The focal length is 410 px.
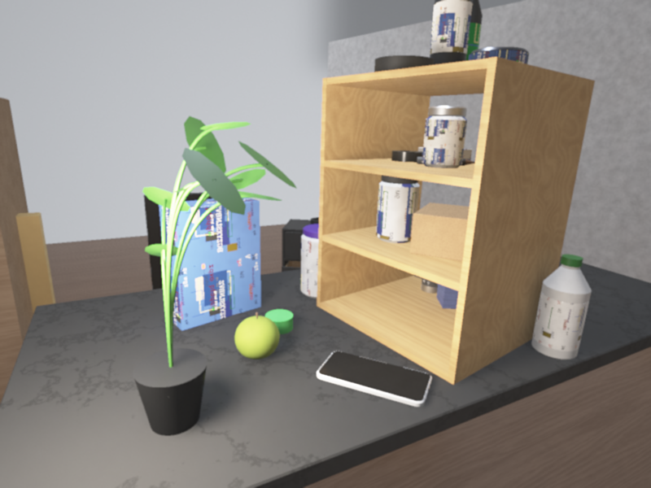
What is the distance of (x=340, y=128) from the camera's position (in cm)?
76.5

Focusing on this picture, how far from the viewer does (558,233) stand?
0.702m

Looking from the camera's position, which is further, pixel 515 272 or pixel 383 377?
pixel 515 272

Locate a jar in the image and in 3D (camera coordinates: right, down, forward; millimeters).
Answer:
(396, 208), at (128, -64, 734)

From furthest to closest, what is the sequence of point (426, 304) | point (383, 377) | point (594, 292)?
point (594, 292), point (426, 304), point (383, 377)

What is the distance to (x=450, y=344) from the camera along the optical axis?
688mm

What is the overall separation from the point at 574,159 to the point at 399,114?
33.9cm

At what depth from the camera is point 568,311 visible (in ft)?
2.141

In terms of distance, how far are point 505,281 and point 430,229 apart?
0.460ft

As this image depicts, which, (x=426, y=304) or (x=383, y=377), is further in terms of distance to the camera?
(x=426, y=304)

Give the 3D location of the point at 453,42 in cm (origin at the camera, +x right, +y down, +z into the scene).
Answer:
(20.6, -32.4, 65.7)

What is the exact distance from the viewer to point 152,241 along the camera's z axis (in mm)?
2416

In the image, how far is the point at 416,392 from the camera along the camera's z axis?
563 mm

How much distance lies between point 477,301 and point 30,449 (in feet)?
1.901

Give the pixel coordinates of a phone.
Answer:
(376,377)

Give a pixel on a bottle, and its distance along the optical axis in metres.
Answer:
(562, 310), 0.655 metres

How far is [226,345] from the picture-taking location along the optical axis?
0.685 meters

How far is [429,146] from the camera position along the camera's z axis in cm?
67.5

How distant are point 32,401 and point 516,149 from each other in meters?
0.723

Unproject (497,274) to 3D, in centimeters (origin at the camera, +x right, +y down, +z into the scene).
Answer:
(25.3, 4.5, 60.1)
